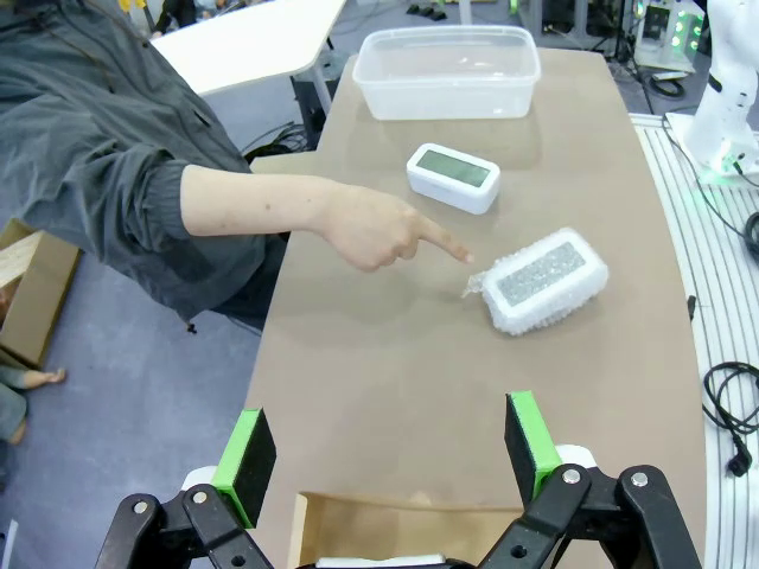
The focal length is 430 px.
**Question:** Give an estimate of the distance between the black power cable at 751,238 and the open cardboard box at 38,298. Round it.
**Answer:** 281 centimeters

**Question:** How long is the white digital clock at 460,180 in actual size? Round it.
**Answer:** 14 centimeters

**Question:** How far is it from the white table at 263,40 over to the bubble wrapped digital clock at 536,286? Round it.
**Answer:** 108 centimeters

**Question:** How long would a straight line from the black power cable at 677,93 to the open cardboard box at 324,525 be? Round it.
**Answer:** 274 centimeters

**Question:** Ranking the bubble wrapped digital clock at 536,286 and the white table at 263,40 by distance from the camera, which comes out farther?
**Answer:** the white table

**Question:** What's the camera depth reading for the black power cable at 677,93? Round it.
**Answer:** 192 centimeters

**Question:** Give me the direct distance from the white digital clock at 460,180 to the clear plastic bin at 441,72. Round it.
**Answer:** 37 centimeters

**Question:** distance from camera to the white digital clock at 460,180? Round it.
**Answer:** 61 centimeters

